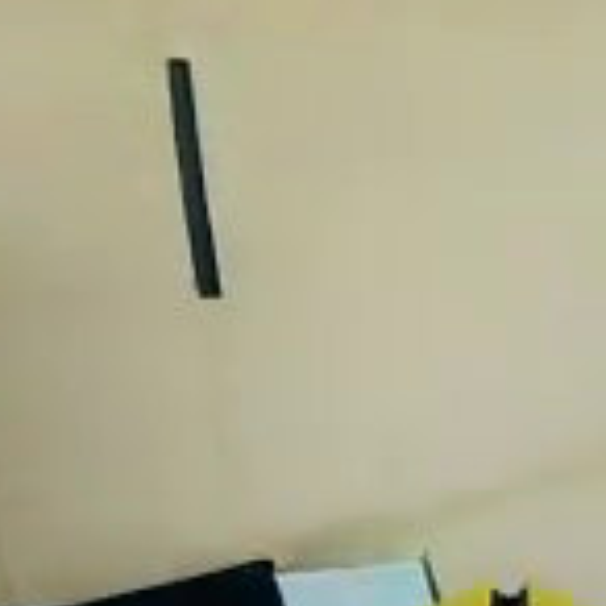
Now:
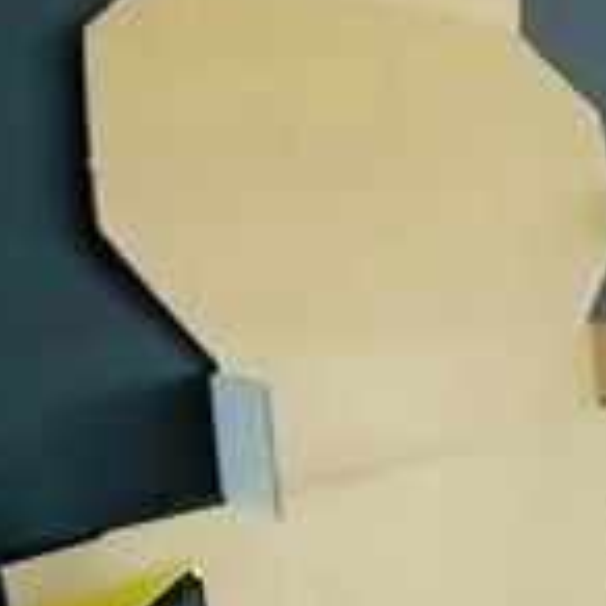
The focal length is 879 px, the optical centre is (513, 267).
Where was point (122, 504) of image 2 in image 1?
out of view
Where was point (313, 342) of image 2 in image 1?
out of view
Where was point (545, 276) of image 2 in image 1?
out of view
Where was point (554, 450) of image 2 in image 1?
out of view
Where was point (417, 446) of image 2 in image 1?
out of view
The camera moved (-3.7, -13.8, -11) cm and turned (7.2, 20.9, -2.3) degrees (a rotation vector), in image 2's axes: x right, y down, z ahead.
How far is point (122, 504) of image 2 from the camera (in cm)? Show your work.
In image 1: out of view, so can't triangulate
Estimated depth ≈ 21.3 cm
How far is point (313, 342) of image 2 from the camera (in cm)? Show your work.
In image 1: out of view, so can't triangulate
Estimated depth ≈ 27.4 cm
